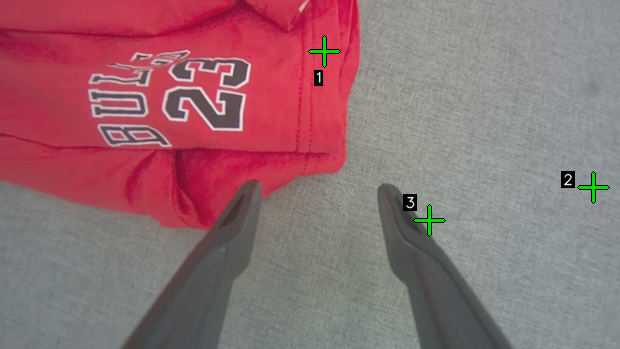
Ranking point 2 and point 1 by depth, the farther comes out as point 2.
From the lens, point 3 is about 15 centimeters away.
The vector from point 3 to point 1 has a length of 10 centimeters.
